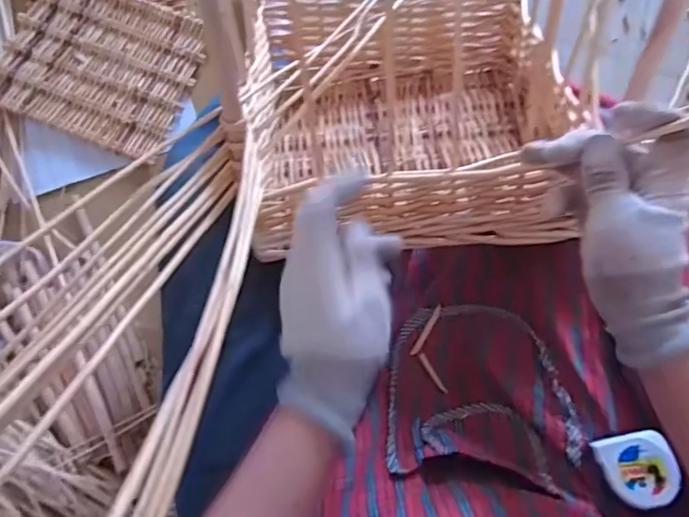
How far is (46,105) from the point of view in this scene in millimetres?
814

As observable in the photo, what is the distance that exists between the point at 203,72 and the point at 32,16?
288mm

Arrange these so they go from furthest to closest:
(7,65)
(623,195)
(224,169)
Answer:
1. (7,65)
2. (224,169)
3. (623,195)

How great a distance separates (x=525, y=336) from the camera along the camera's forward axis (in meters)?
0.501

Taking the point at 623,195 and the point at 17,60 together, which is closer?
the point at 623,195

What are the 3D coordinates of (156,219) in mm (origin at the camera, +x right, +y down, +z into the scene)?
(-119, -26, 335)

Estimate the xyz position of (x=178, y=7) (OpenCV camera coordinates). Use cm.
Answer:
(-27.8, -42.0, 85.1)

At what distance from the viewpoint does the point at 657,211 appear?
0.354 metres

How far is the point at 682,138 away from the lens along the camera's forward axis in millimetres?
356

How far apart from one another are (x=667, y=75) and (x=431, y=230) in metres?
0.711

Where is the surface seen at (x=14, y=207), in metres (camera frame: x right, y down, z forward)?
(-0.516, -0.083, 0.820)

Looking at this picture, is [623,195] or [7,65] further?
[7,65]

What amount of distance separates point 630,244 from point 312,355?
215 millimetres

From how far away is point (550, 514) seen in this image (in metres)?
0.420

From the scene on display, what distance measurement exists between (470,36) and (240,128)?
0.364 m

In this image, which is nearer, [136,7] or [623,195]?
[623,195]

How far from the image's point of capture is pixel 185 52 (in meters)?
0.850

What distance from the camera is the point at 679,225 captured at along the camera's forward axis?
1.164 ft

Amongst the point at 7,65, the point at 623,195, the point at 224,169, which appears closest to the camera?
the point at 623,195

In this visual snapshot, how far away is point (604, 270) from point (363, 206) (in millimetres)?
185

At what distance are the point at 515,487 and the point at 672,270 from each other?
7.91 inches

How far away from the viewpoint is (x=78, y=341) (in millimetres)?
272

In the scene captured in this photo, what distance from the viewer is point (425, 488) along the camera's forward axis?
0.440 metres
